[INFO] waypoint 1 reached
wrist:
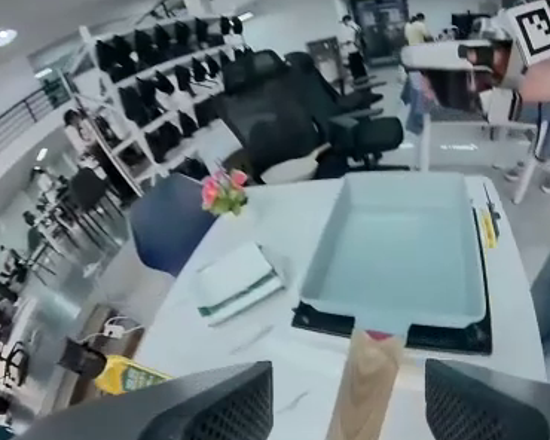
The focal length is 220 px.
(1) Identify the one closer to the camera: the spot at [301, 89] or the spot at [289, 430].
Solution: The spot at [289, 430].
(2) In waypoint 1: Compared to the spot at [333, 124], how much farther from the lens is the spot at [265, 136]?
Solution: 203 millimeters.
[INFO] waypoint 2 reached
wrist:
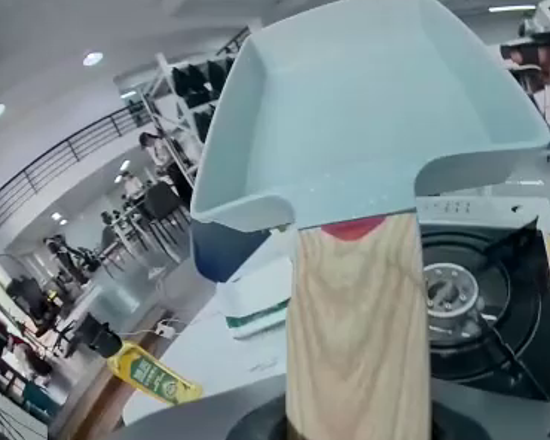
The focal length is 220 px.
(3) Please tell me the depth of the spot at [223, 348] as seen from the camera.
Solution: 381 millimeters.
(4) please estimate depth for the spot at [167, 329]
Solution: 1858 millimeters.
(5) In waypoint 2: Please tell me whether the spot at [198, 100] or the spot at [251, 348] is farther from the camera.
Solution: The spot at [198, 100].
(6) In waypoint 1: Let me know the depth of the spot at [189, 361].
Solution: 367 millimeters.
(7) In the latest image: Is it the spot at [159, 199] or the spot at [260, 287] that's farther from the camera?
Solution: The spot at [159, 199].
